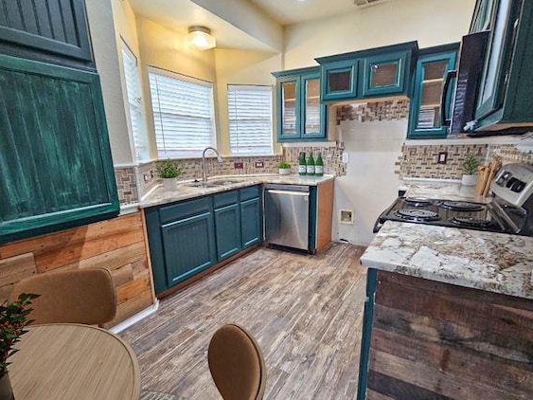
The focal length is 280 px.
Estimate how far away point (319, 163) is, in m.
3.803
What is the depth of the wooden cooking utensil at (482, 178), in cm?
243.2
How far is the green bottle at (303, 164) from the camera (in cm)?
383.8
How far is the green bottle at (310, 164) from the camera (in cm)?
381.1
